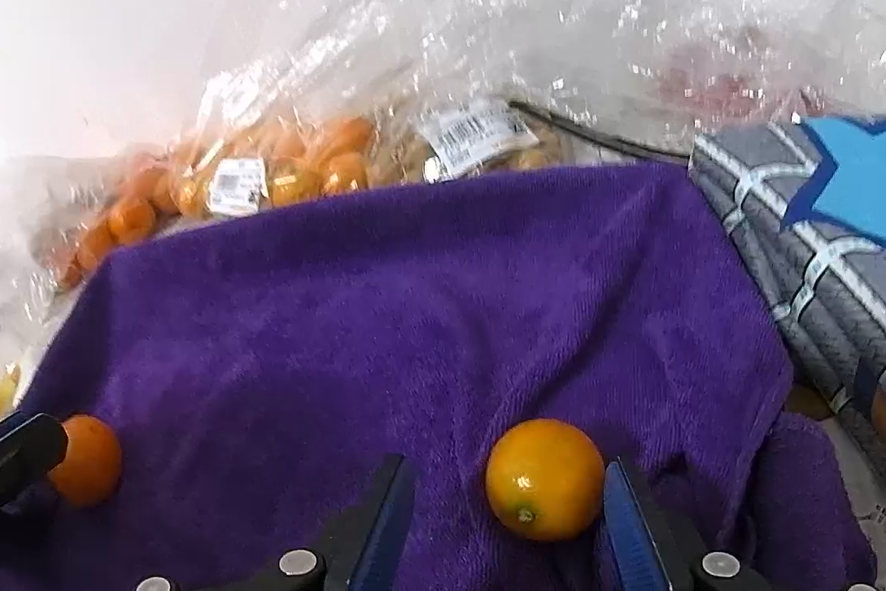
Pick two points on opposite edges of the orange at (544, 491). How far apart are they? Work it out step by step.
Physical span ≈ 3.2 cm
Edge pixels: (544, 418), (544, 540)
Span in the image = 540 − 418 = 122 px
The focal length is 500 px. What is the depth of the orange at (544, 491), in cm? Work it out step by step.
Distance from the camera = focal length × physical span / span in the image = 500 × 3.2 / 122 = 13.1 cm
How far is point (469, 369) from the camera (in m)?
0.180
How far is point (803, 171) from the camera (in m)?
0.165
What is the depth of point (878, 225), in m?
0.153
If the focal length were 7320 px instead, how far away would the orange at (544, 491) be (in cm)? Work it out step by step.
Distance from the camera = focal length × physical span / span in the image = 7320 × 3.2 / 122 = 192.0 cm
